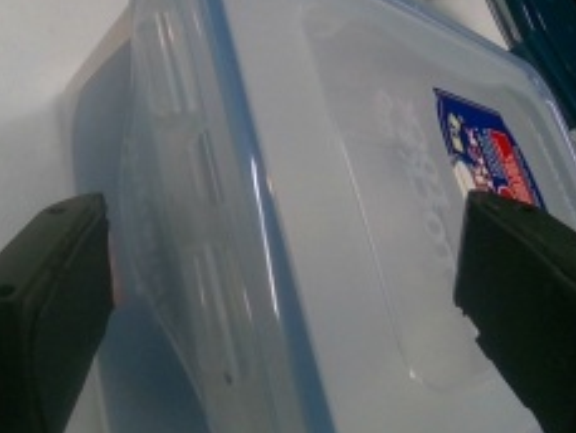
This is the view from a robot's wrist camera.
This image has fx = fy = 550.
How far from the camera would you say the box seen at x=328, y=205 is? 0.094 m
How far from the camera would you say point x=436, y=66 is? 0.147 m
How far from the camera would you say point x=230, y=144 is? 0.082 m
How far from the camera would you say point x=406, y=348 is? 0.096 m
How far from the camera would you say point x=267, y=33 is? 0.099 m
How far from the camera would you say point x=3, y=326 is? 0.059 m
